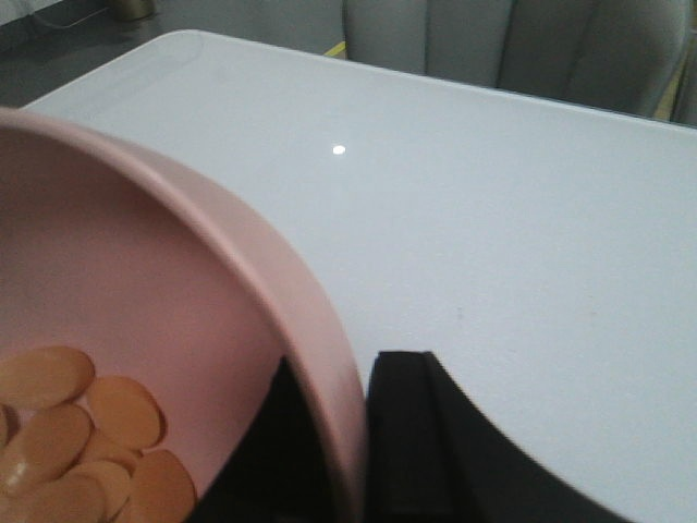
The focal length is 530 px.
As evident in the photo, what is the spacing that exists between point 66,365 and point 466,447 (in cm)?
12.4

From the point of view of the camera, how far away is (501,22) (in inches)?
32.32

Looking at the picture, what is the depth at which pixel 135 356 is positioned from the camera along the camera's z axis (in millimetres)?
159

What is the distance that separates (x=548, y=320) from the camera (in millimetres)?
365

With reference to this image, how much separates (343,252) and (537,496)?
14.58 inches

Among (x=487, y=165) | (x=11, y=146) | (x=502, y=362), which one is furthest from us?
(x=487, y=165)

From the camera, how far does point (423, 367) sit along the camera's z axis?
116 mm

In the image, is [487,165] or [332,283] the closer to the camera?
[332,283]

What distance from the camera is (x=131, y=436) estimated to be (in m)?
0.156

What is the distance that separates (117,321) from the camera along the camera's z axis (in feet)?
0.515

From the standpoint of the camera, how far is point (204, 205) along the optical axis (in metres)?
0.090

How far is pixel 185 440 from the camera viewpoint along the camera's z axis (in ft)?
0.519

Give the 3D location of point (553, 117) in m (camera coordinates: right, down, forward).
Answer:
(0.204, -0.135, 0.546)

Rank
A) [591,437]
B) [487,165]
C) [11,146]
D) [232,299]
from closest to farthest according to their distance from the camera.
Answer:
[11,146]
[232,299]
[591,437]
[487,165]

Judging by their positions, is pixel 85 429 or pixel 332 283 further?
pixel 332 283

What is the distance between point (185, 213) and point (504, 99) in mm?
557

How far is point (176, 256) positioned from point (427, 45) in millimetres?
811

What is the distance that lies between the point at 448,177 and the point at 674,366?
9.54 inches

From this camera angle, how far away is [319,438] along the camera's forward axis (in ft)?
0.286

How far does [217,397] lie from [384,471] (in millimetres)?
85

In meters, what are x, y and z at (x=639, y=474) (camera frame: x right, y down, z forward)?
(0.152, 0.119, 0.285)

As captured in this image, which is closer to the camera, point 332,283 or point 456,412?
point 456,412

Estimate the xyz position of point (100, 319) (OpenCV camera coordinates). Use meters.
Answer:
(-0.074, 0.020, 0.157)
